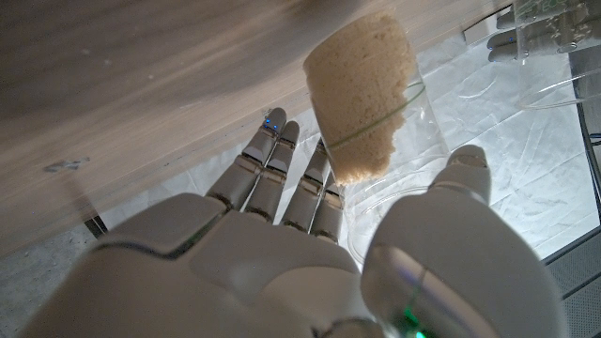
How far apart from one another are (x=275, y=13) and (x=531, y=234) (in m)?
1.119

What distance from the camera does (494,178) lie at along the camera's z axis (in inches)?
28.68

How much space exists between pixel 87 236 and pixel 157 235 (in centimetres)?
82.0

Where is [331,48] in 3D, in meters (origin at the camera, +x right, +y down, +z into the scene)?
(0.014, -0.059, 0.104)

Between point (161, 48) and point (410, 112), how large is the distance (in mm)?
113

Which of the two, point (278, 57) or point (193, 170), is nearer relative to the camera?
point (278, 57)

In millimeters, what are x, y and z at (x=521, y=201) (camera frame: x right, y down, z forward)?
(783, 83, 752)

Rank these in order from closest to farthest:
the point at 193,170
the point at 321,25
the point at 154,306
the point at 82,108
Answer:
the point at 154,306 → the point at 82,108 → the point at 321,25 → the point at 193,170

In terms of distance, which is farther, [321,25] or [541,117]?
[541,117]

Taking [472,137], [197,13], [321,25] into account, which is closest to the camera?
[197,13]

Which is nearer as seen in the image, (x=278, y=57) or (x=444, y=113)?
(x=278, y=57)

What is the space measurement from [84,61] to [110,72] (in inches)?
0.46

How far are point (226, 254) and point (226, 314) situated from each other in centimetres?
1.5

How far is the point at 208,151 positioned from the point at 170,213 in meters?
0.426

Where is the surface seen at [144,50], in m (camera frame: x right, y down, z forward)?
(-0.063, -0.046, 0.082)

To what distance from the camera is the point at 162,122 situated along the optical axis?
0.165 meters

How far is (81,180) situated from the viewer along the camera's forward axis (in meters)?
0.206

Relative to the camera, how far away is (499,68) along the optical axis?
68.9 centimetres

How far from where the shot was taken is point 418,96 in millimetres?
101

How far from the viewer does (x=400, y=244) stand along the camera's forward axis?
50 mm

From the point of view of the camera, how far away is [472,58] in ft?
2.214

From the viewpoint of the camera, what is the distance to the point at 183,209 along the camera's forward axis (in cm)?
7.1

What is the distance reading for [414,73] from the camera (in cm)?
10.1
